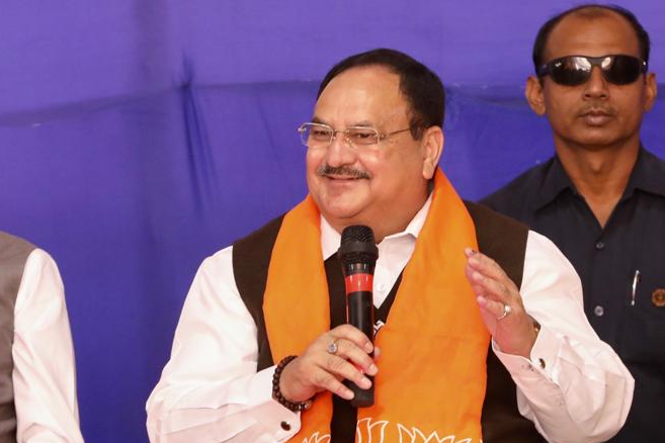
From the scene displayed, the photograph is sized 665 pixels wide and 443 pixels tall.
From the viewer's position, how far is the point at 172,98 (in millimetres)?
10094

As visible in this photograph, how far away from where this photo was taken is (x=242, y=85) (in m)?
10.1

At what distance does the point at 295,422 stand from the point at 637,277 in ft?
7.05

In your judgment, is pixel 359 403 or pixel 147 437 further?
pixel 147 437

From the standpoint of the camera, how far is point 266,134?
1014 centimetres

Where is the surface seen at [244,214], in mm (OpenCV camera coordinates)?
(-300, -22, 10145)

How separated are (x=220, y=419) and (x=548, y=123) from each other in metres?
3.58

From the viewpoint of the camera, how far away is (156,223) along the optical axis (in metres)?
10.1

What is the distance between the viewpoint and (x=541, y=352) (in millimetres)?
6695

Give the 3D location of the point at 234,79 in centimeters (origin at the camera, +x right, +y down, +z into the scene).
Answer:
(-33, -48, 1011)

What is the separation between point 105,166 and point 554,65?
71.1 inches

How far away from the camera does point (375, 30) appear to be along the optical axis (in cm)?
1012

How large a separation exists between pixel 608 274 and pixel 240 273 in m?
1.71

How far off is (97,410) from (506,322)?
371cm

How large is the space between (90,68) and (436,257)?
2973 mm

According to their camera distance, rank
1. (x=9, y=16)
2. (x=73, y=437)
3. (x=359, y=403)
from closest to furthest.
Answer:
(x=359, y=403), (x=73, y=437), (x=9, y=16)

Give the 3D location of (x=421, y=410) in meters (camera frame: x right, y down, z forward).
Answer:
(0.21, 0.44, 6.97)

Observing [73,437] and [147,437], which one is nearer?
[73,437]

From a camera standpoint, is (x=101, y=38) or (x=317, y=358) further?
(x=101, y=38)

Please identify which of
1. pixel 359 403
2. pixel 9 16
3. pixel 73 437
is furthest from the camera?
pixel 9 16

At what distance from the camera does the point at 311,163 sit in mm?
7314

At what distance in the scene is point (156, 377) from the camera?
1004 cm

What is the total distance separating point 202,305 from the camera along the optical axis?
7.45 metres
